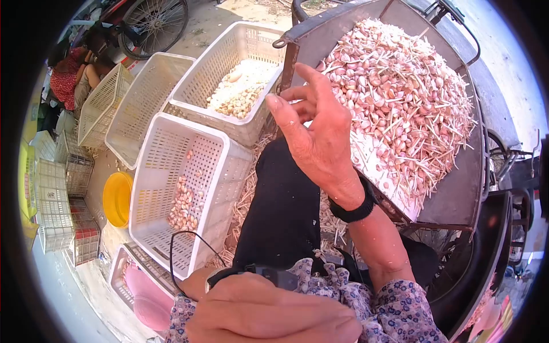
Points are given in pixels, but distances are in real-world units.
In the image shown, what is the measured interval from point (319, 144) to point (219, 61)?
795 mm

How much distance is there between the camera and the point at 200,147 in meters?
0.765

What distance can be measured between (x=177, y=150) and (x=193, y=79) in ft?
1.078

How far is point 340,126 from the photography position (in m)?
0.143

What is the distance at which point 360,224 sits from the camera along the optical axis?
0.197 metres

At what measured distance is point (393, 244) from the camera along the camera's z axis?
20.7 cm

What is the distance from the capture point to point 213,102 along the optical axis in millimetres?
742

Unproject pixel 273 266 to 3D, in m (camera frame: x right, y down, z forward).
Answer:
(-0.031, 0.206, 0.382)

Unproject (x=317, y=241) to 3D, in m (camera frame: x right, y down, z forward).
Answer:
(0.071, 0.143, 0.386)

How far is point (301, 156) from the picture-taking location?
0.159 meters

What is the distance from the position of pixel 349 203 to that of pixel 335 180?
0.113ft

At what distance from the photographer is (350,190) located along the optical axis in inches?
6.78

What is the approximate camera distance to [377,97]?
407 mm

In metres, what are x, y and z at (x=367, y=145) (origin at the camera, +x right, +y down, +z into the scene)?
(0.235, -0.102, 0.469)

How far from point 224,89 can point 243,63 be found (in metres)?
0.258

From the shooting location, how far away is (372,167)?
1.530 ft

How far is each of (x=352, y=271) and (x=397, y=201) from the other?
26.0 cm

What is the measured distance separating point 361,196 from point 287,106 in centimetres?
12.2
